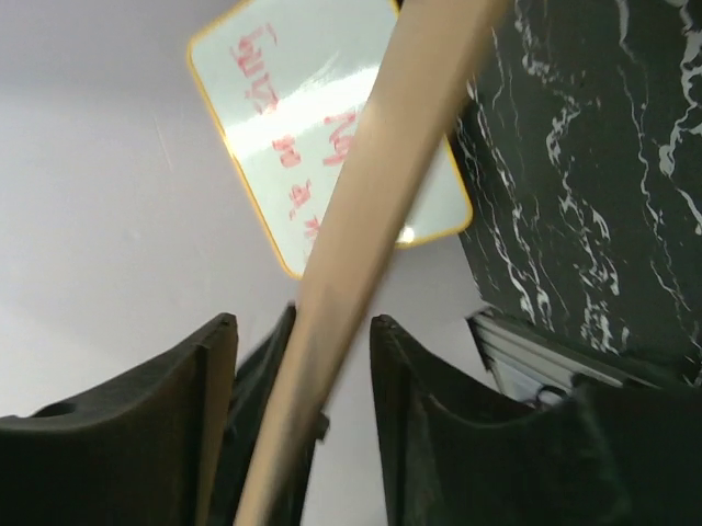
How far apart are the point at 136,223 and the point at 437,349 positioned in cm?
47.7

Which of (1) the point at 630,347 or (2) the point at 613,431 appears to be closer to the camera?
(2) the point at 613,431

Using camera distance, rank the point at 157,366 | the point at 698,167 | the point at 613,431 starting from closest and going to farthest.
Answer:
the point at 613,431 < the point at 157,366 < the point at 698,167

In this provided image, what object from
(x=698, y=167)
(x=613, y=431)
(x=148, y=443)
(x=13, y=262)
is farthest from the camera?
(x=13, y=262)

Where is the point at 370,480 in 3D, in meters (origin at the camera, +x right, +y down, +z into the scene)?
(0.029, 0.342, 0.744)

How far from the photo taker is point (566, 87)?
37.0 centimetres

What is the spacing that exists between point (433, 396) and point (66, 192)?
0.65m

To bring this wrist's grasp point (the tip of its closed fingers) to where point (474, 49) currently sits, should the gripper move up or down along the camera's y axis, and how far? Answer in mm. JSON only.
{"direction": "up", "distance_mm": 66}

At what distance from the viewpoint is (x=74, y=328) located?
615mm

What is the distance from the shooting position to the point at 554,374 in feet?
1.90

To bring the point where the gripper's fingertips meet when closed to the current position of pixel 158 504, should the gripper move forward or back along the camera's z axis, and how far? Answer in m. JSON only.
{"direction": "back", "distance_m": 0.072}

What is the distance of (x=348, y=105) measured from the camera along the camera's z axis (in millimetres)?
562

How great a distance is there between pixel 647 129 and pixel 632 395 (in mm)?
347

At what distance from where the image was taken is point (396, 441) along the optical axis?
0.10 meters

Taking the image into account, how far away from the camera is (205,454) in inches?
4.24

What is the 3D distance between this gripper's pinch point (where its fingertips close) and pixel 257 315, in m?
0.54

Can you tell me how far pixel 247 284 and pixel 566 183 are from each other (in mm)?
427

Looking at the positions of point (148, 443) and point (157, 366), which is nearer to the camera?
point (148, 443)

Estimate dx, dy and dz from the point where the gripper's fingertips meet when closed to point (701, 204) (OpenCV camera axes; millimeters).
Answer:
(235, -56, 159)

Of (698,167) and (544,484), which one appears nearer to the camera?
(544,484)

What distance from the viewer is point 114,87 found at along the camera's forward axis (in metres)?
0.59

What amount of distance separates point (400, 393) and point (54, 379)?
2.223ft

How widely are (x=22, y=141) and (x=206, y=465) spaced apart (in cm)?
63.4

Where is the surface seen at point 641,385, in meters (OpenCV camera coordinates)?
(0.261, 0.110, 0.438)

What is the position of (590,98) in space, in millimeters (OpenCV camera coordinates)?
(173, -119, 352)

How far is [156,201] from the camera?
2.043 feet

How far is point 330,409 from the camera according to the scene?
2.349 feet
